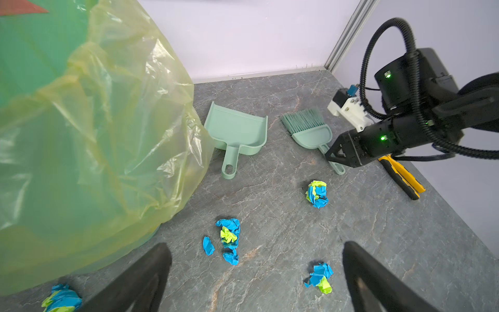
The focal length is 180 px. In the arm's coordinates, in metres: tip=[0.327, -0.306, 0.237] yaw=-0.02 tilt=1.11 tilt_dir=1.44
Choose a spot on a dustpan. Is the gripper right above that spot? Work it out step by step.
Dustpan: at (236, 129)
Where the gripper would land: (219, 277)
Error right in the image ≈ 0.012 m
Error up in the image ≈ 0.279 m
Image right, in the arm's axes = (cos(yaw), sin(yaw)) = (cos(-0.02), sin(-0.02)) = (1.000, -0.020)
Image up, in the arm's axes = (-sin(yaw), cos(yaw)) = (0.020, 1.000)
Move = error right · image right + error up · image up = 0.012 · (1.000, -0.020) + 0.279 · (0.020, 1.000) = (0.018, 0.279) m
New position = tip + move = (0.327, -0.306) + (0.018, 0.279) = (0.345, -0.027) m
Length of the move = √(0.018² + 0.279²) = 0.280 m
Lined up (within 0.02 m)? 0.280 ≥ 0.02, so no
